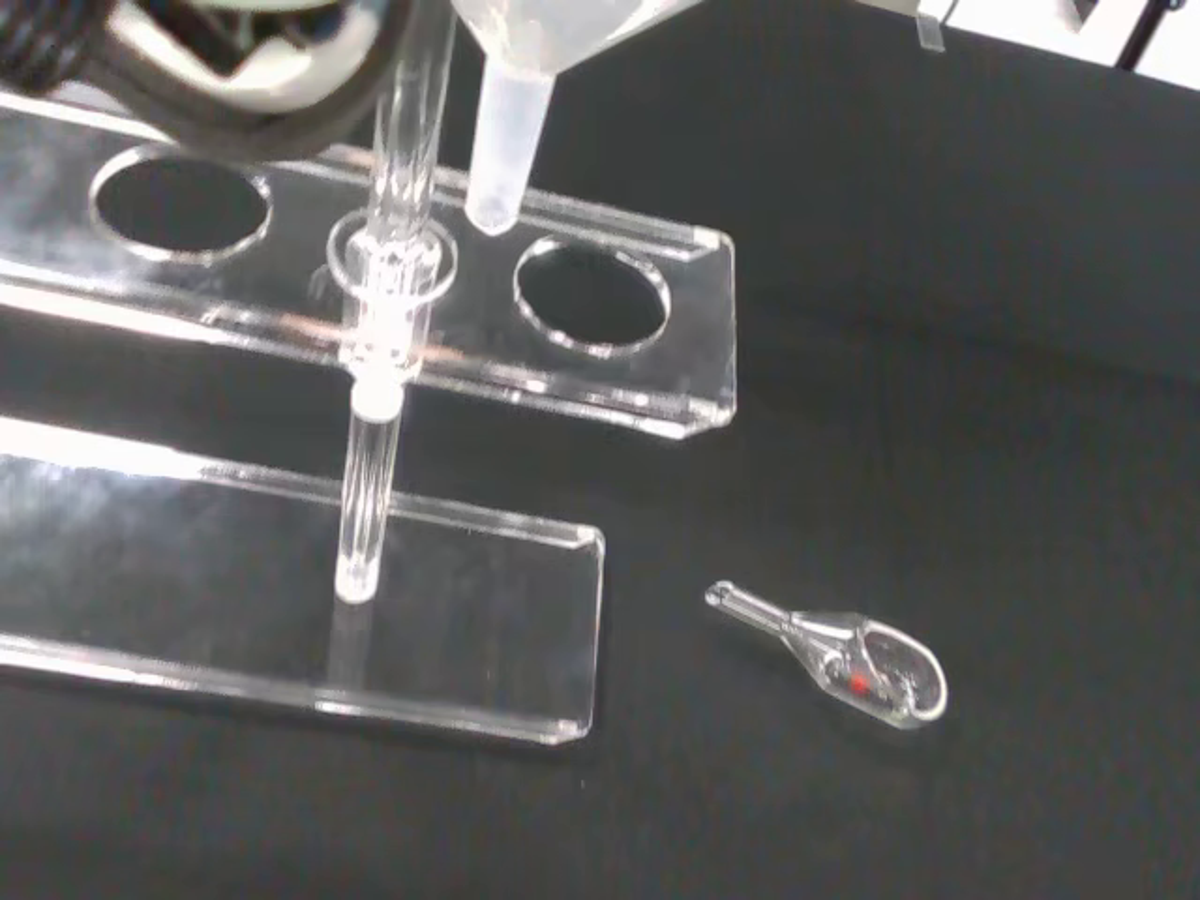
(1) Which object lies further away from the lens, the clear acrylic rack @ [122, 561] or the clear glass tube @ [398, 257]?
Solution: The clear acrylic rack
